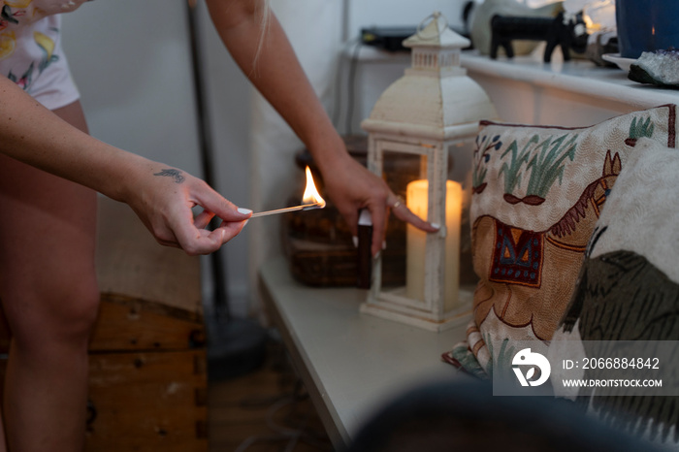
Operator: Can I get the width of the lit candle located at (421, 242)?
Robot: 0.07m
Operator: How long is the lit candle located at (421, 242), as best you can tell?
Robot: 0.16m
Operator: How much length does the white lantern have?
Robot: 0.38m
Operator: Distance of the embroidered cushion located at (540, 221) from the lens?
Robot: 1.05m
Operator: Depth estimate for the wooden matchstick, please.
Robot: 0.97m
